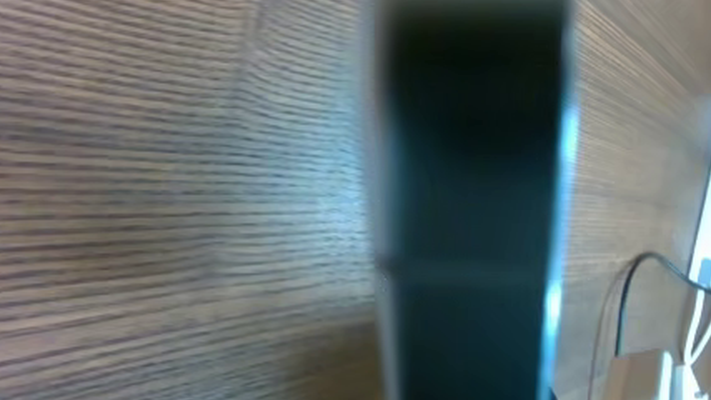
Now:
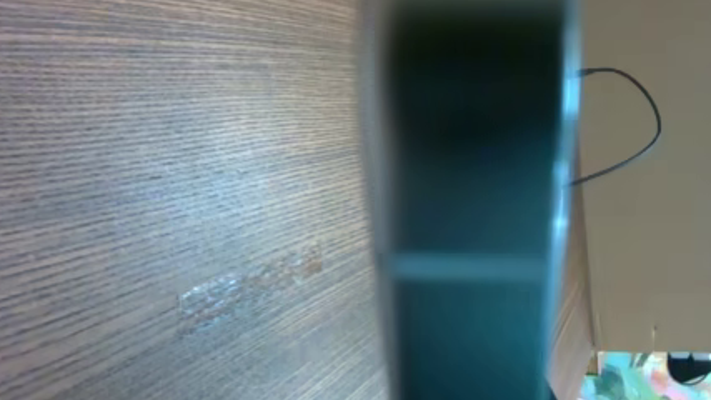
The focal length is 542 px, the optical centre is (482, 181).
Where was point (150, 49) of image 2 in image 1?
hidden
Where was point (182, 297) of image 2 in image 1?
hidden
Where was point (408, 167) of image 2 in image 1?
on the gripper
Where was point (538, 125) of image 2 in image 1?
on the gripper
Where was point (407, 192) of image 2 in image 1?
on the gripper
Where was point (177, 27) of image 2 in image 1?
hidden
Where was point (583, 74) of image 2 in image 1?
out of view
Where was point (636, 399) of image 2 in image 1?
out of view
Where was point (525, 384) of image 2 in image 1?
on the gripper
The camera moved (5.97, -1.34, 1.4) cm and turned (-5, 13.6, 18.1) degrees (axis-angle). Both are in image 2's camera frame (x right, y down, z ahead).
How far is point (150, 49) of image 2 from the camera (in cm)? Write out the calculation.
In image 1: hidden, so can't triangulate
Depth by eye: about 20.1 cm
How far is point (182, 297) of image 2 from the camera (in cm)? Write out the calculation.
In image 1: hidden, so can't triangulate
Depth by eye: about 20.7 cm
